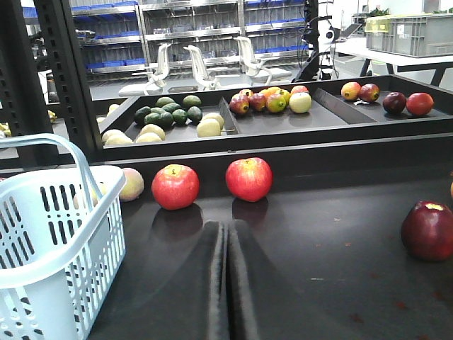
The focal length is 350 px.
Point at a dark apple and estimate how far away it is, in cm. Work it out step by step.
Pixel: (427, 227)
Endpoints: (426, 201), (426, 260)
Size in the image = 260 − 201 = 59 px
Real size ≈ 8.4 cm
Depth = focal length × real size ÷ size in the image = 350 × 8.4 ÷ 59 = 49.8 cm
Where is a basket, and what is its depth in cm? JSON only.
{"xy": [61, 251], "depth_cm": 35.2}
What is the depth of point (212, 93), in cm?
158.3
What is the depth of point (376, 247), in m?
0.558
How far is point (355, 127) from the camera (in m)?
0.914
